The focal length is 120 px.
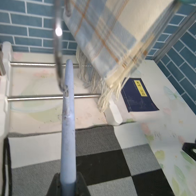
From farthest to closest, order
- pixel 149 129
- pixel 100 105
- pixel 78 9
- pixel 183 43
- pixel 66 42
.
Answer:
pixel 183 43, pixel 66 42, pixel 149 129, pixel 100 105, pixel 78 9

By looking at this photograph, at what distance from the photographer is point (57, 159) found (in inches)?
11.85

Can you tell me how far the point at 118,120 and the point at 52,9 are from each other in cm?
45.8

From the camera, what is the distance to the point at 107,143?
39.7 centimetres

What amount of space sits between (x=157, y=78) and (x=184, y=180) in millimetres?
476

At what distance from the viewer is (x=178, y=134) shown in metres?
0.565

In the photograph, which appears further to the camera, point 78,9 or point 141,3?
point 78,9

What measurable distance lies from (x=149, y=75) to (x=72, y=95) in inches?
27.83

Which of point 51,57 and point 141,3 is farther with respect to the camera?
point 51,57

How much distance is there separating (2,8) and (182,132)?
2.683ft

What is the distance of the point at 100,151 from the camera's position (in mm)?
369

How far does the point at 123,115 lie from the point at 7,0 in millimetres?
562

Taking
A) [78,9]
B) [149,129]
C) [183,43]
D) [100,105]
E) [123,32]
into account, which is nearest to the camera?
[123,32]

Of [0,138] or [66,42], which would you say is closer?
[0,138]

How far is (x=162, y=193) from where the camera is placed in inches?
14.91

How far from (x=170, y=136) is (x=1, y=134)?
0.596 metres

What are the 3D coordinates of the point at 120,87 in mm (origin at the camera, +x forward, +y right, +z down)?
(392, 63, -27)

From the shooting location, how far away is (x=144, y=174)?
1.283 ft

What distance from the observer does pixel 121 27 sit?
11.40 inches

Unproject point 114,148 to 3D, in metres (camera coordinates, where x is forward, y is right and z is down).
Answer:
(0.397, 0.049, 0.156)

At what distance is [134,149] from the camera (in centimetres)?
43.0

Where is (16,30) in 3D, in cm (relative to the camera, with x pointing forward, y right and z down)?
(42.7, -32.7, -25.6)

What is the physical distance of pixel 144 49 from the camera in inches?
11.89
